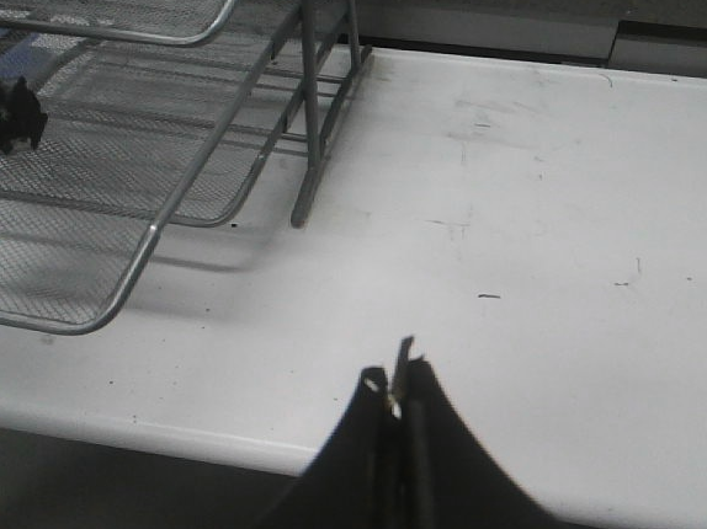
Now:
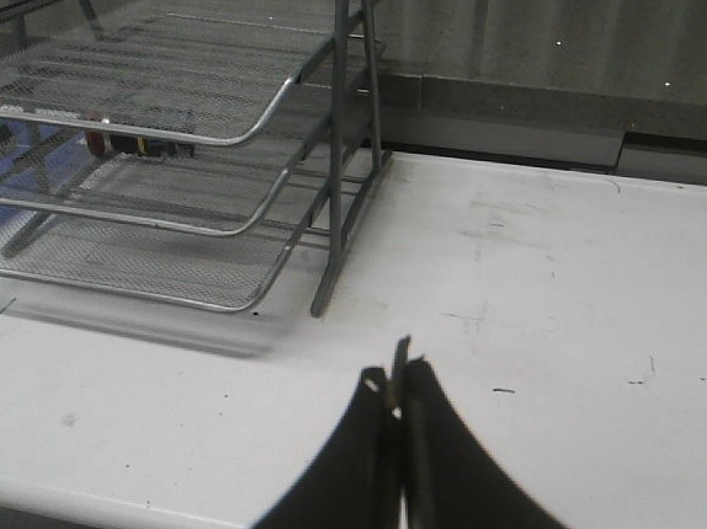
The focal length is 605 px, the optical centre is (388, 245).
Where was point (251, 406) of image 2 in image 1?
[234, 320]
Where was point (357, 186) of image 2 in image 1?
[336, 86]
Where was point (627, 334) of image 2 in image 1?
[614, 235]
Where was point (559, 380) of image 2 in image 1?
[545, 284]
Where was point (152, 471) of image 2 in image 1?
[136, 387]
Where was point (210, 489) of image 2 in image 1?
[196, 402]
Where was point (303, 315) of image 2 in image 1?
[284, 226]
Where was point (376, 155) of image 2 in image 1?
[354, 52]
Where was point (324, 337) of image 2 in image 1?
[306, 248]
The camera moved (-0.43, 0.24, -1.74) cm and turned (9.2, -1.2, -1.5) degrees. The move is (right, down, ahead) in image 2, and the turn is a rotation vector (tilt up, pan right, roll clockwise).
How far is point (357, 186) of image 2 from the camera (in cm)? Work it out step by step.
Same point in image 1: (336, 86)
Lens distortion: small
Without the rotation = (336, 86) rotated by (-9.2, 1.2, 1.5) degrees = (353, 186)
Parallax in x = 353 - 357 = -4 px, too small to triangulate
Depth: about 62.6 cm
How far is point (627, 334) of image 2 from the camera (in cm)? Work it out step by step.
Same point in image 1: (614, 235)
Lens distortion: small
Without the rotation = (614, 235) rotated by (-9.2, 1.2, 1.5) degrees = (630, 339)
Parallax in y = 339 - 334 = 5 px, too small to triangulate
Depth: about 48.1 cm
